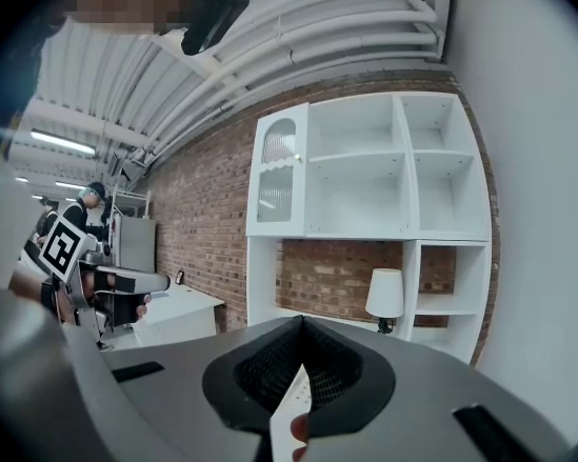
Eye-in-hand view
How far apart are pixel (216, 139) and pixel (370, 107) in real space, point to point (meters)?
approximately 1.563 m
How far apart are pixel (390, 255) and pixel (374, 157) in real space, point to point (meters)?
approximately 0.500 m
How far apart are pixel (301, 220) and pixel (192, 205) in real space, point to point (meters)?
approximately 1.523 m
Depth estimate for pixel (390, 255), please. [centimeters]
approximately 72.8 cm
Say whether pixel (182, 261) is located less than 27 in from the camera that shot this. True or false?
false
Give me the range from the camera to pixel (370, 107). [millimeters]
approximately 611 mm
